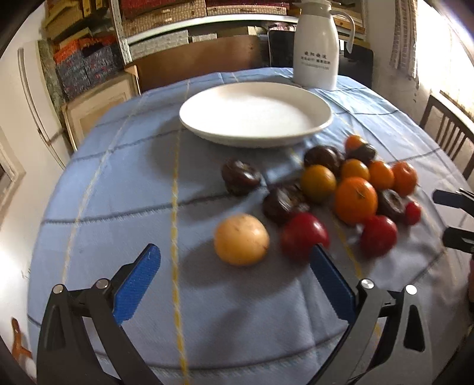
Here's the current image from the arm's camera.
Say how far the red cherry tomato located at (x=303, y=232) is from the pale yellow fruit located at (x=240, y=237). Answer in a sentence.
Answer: The real-world distance between the red cherry tomato located at (x=303, y=232) and the pale yellow fruit located at (x=240, y=237) is approximately 4.6cm.
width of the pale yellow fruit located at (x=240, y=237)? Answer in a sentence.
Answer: The true width of the pale yellow fruit located at (x=240, y=237) is 4.3cm.
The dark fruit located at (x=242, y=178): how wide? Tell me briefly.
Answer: Edge to edge, the dark fruit located at (x=242, y=178) spans 3.4cm.
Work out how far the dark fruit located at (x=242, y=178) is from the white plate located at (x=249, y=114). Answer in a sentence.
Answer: The segment joining the dark fruit located at (x=242, y=178) and the white plate located at (x=249, y=114) has a length of 18.6cm.
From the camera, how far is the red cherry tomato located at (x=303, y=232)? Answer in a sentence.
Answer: The red cherry tomato located at (x=303, y=232) has a depth from the camera of 12.3cm.
